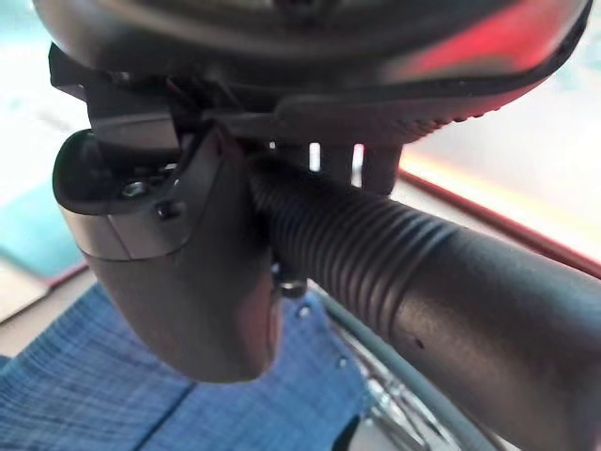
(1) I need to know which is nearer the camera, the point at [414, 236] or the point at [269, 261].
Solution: the point at [414, 236]
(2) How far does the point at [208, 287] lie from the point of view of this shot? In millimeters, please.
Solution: about 66 millimeters
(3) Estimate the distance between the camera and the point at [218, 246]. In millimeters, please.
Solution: about 65 millimeters
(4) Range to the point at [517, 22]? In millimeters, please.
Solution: about 45 millimeters
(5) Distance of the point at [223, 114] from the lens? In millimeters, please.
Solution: about 65 millimeters
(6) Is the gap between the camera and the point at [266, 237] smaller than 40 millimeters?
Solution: no
